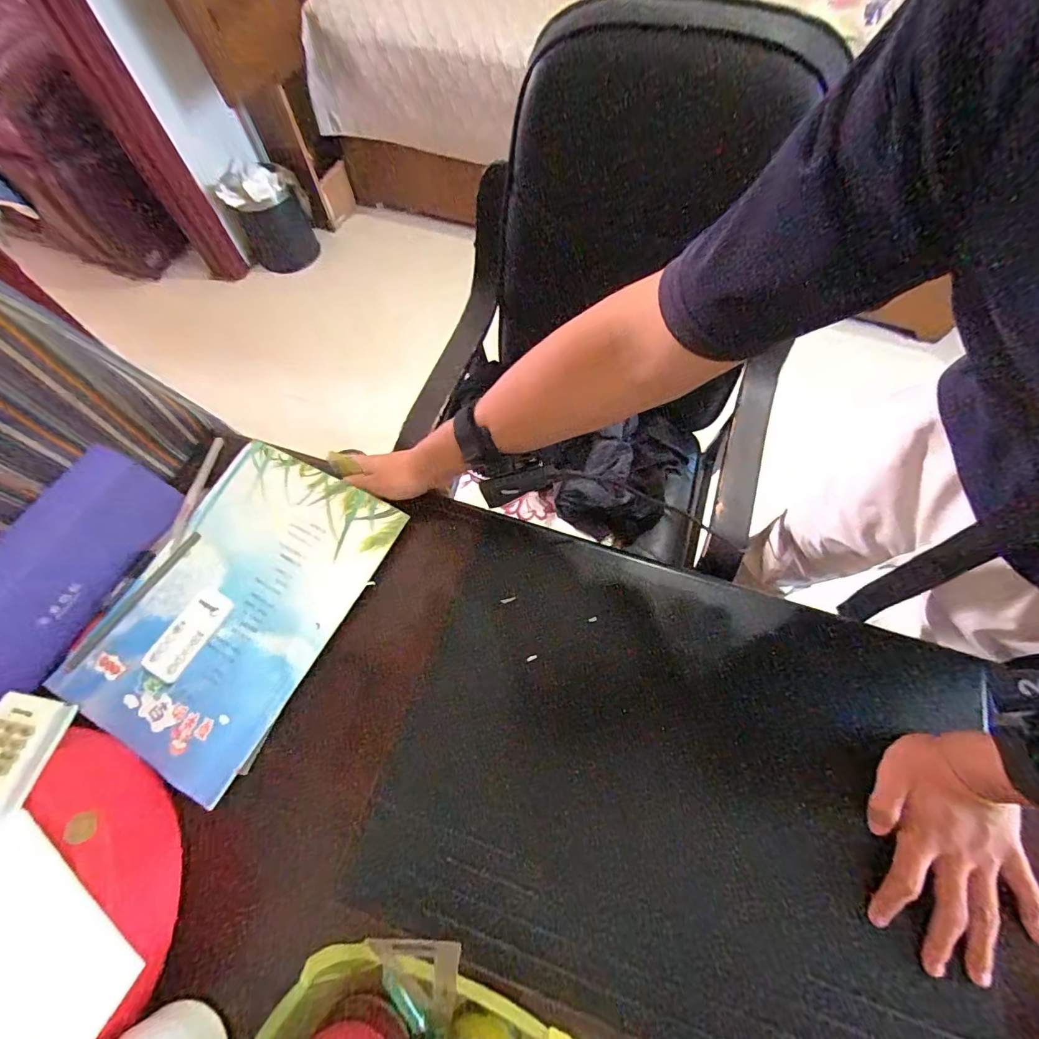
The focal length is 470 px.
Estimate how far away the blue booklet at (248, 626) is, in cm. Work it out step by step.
Edge pixels: (341, 480), (130, 749)
Actual size ≈ 33.0 cm
Size in pixels = √((341 − 130)² + (749 − 480)²) = 342 px
Depth = focal length × actual size / size in pixels = 470 × 33.0 / 342 = 45.4 cm
